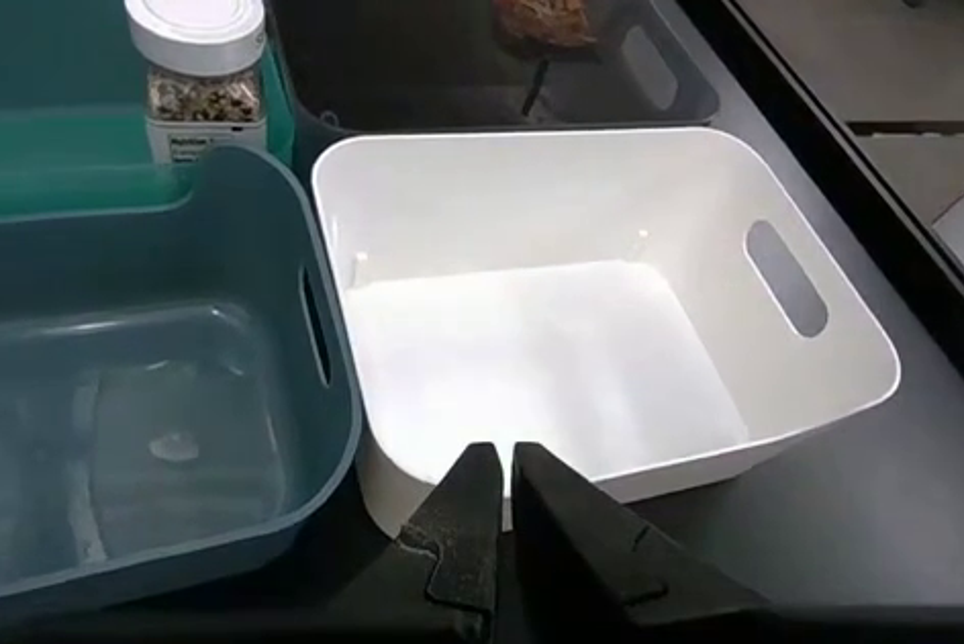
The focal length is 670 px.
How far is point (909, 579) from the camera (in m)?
0.286
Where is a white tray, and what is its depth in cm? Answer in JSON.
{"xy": [568, 317], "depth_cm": 32.0}
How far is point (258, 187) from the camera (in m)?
0.234
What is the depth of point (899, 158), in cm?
202.0
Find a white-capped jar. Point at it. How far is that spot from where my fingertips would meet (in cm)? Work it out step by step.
Where the fingertips would meet: at (519, 477), depth: about 10.9 cm
White-capped jar: at (201, 37), depth: about 21.2 cm
Ahead = object depth - fingertip depth = 21.2 - 10.9 = 10.3 cm
Right of the fingertips: about -9.2 cm
Down from the fingertips: about -12.3 cm
Distance = sqrt(ahead^2 + right^2 + down^2) = sqrt(10.3^2 + (-9.2)^2 + (-12.3)^2) = 18.5 cm
